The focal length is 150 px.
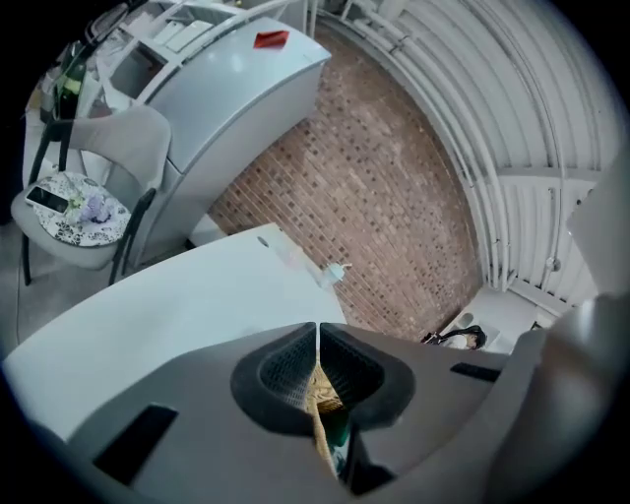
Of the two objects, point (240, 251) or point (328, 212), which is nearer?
point (240, 251)

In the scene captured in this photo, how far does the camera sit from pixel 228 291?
0.804 feet

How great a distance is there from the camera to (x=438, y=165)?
1.12m

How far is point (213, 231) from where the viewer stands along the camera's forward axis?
42.47 inches

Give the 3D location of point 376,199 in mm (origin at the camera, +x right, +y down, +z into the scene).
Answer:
(511, -437, 1162)

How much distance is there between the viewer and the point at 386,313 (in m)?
1.53

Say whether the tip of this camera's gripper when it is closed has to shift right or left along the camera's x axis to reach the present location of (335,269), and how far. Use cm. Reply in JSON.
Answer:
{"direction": "right", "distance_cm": 9.2}

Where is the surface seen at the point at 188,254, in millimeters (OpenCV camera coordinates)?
(-223, 6, 214)

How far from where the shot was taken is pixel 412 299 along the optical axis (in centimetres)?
153.1

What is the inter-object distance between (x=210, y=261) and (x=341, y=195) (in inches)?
41.96

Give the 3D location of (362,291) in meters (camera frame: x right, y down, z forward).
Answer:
(0.463, 0.402, 1.402)

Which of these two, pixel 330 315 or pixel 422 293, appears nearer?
pixel 330 315

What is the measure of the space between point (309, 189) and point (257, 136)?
523 millimetres

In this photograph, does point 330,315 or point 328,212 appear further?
point 328,212

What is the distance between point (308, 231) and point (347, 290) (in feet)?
2.23

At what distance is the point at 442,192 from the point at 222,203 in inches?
81.14

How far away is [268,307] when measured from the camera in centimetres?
31.1

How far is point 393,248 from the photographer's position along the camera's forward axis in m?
1.31

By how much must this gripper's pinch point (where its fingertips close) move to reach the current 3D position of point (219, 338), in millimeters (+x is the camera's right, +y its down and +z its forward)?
(-140, 65, 55)

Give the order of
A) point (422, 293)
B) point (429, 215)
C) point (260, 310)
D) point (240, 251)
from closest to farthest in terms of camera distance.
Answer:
point (260, 310) → point (240, 251) → point (429, 215) → point (422, 293)

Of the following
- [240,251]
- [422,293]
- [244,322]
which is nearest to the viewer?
[244,322]

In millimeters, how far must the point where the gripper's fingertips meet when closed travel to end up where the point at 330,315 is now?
523

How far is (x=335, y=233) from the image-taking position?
1.21 m

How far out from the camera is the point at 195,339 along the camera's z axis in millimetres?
135

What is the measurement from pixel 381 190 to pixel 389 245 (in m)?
0.50

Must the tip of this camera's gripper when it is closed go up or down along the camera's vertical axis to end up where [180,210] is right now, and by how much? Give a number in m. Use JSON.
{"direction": "up", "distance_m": 0.280}

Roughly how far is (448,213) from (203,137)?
2.07 m
